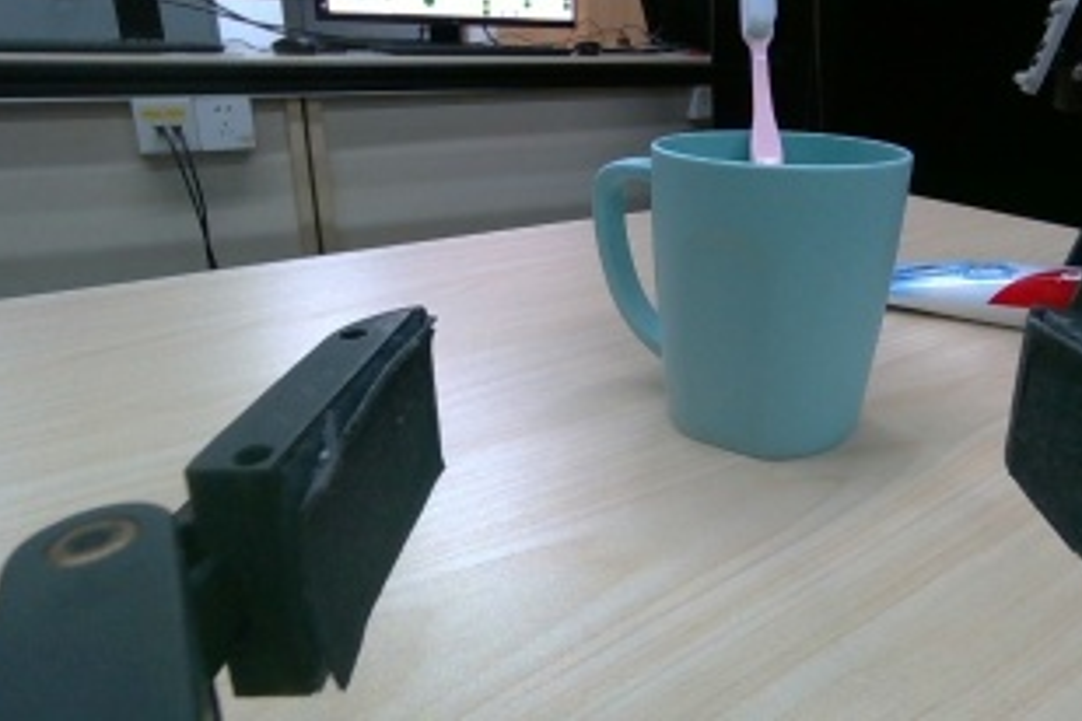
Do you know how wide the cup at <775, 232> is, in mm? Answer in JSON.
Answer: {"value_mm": 110}
